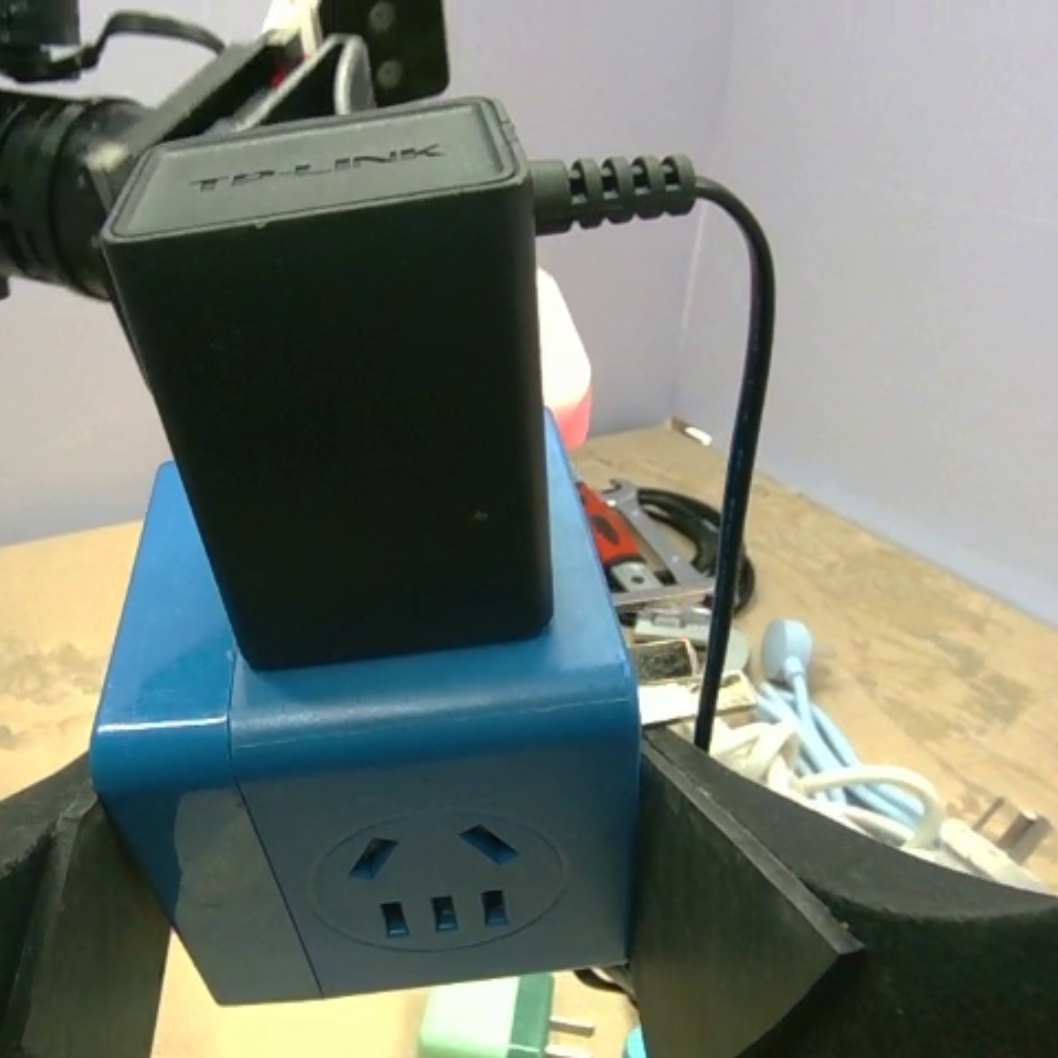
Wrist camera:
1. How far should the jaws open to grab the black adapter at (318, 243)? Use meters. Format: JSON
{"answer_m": 0.033}
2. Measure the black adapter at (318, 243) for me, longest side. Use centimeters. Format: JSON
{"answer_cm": 5.2}
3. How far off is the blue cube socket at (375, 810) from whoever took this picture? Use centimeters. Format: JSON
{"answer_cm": 10.2}
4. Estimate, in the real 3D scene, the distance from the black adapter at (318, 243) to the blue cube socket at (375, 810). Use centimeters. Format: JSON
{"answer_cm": 5.9}
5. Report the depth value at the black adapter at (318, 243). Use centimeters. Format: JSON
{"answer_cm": 7.4}
